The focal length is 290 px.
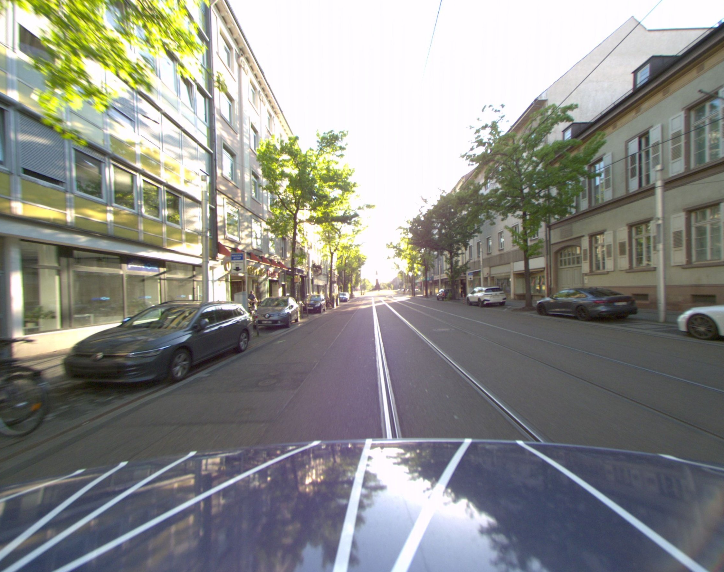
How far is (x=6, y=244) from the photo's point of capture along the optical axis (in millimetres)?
7493

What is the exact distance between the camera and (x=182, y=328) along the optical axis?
7.35m

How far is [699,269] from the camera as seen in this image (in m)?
12.2

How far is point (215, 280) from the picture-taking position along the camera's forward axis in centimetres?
1690

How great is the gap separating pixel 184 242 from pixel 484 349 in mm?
13986

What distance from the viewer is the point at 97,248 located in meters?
9.48

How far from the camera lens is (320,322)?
16.6m

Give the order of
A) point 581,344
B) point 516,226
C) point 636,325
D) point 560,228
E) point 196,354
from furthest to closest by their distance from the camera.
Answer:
point 516,226 > point 560,228 > point 636,325 > point 581,344 > point 196,354

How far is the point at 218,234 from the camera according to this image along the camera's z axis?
57.5ft

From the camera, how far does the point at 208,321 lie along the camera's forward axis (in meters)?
7.18

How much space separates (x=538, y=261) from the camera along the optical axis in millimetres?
24420

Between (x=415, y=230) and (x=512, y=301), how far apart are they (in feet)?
44.6

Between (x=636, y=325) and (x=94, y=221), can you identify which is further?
(x=636, y=325)

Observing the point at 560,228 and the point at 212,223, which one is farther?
the point at 560,228

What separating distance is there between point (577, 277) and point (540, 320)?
9.03 meters

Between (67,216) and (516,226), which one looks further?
(516,226)

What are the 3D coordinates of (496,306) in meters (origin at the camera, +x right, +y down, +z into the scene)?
(11.01, 1.72, 23.57)

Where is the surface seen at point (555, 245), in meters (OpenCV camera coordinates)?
(14.79, -3.07, 22.06)

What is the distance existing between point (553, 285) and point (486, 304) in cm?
531

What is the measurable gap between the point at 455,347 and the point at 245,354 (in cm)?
602

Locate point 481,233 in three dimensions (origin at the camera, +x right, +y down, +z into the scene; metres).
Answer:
(13.29, -5.71, 32.21)

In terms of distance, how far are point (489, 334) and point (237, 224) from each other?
56.4ft

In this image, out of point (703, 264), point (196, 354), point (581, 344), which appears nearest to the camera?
point (196, 354)
